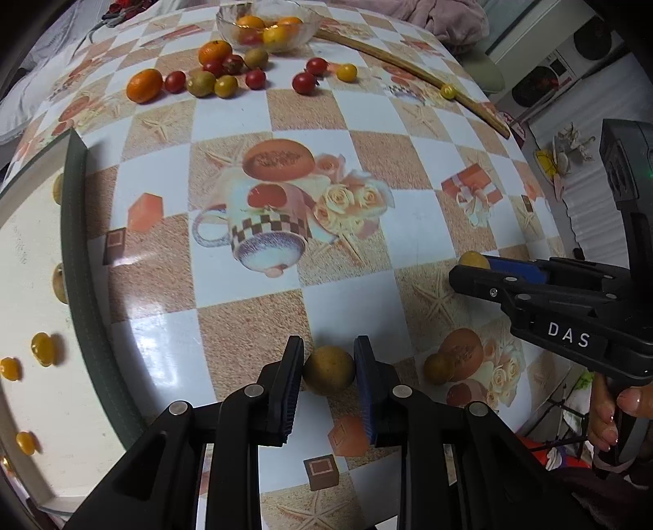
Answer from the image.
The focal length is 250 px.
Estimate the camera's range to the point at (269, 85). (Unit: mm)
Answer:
I'd estimate 184 mm.
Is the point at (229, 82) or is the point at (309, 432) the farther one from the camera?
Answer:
The point at (229, 82) sits farther back.
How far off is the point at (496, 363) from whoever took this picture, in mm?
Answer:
Looks like 178 mm.
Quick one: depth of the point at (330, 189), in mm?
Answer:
Around 173 mm.
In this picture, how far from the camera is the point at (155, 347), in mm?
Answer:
It's 122 mm away.
